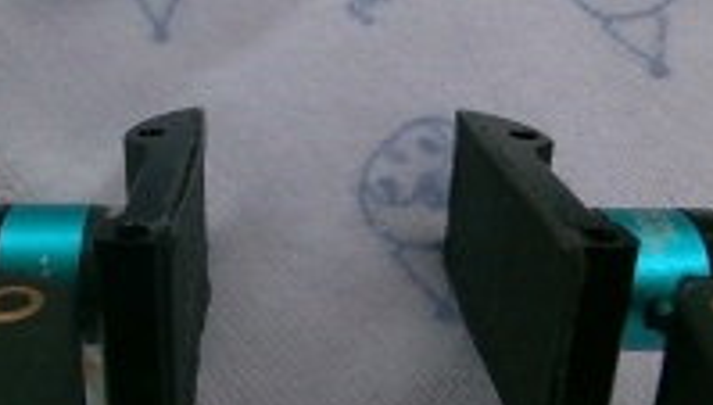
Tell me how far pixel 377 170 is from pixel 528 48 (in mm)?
32

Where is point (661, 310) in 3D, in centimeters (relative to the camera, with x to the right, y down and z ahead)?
(2.9, 1.0, 8.1)

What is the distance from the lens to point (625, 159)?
0.353 ft

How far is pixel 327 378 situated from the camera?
0.290ft

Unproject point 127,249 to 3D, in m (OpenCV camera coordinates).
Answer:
(-0.020, 0.004, 0.067)

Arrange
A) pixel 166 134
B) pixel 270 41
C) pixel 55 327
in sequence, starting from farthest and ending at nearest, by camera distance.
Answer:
pixel 270 41
pixel 166 134
pixel 55 327

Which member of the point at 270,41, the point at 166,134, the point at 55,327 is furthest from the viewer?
the point at 270,41

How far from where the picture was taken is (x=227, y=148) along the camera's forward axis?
9.8 centimetres

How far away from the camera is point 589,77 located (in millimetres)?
114

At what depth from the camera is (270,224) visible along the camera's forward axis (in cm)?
9.5

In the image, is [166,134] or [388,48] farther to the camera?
[388,48]

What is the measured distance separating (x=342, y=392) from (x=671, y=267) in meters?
0.04

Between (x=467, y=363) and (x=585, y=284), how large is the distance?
0.03m

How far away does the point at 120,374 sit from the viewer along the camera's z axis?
70 millimetres

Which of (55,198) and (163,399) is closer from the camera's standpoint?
(163,399)

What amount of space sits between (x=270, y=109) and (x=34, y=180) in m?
0.03

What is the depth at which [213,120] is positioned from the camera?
10.0cm

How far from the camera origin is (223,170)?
9.7 cm

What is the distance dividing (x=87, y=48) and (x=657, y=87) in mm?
80

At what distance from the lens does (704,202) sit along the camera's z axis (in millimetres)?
107

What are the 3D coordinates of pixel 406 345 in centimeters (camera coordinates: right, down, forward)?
(0.5, 1.6, 9.1)

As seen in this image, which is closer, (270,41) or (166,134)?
(166,134)
